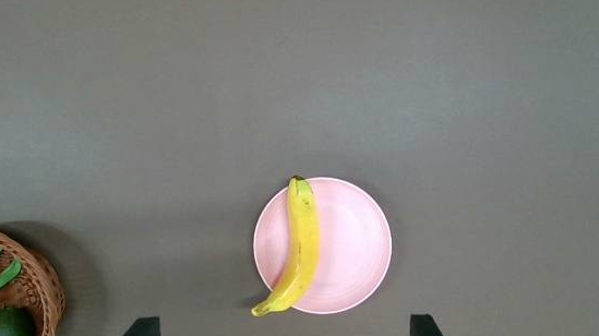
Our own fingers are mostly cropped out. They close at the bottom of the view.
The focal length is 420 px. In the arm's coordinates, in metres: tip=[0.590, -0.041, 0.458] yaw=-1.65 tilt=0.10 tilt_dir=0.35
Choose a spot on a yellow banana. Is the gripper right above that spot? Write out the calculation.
Yellow banana: pixel (304, 232)
Where the gripper would land: (316, 203)
Error right in the image ≈ -0.016 m
Error up in the image ≈ -0.039 m
Image right, in the arm's axes = (cos(yaw), sin(yaw)) = (cos(-1.65), sin(-1.65)) = (-0.079, -0.997)
Image up, in the arm's axes = (-sin(yaw), cos(yaw)) = (0.997, -0.079)
Move = error right × image right + error up × image up = -0.016 × (-0.079, -0.997) + (-0.039) × (0.997, -0.079) = (-0.038, 0.019) m
New position = tip + move = (0.590, -0.041) + (-0.038, 0.019) = (0.552, -0.022) m
Length of the move = √((-0.038)² + 0.019²) = 0.042 m
Lined up (within 0.02 m)? 0.042 ≥ 0.02, so no
